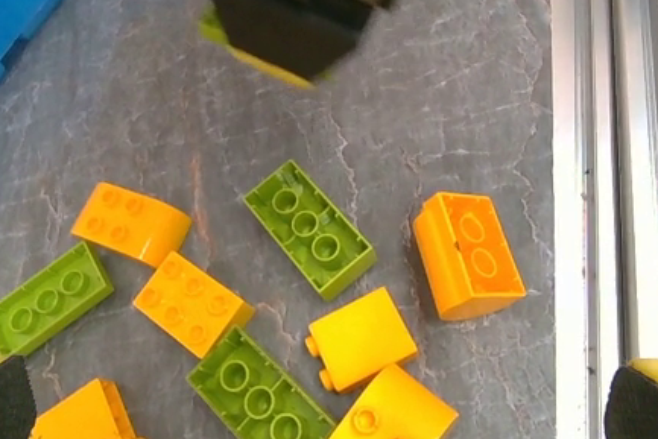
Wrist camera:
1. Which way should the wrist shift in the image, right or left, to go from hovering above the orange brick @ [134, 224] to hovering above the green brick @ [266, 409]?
right
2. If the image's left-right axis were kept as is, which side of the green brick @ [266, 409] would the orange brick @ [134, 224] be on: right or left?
left
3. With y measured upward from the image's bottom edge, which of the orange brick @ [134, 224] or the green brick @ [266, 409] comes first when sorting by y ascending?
the green brick
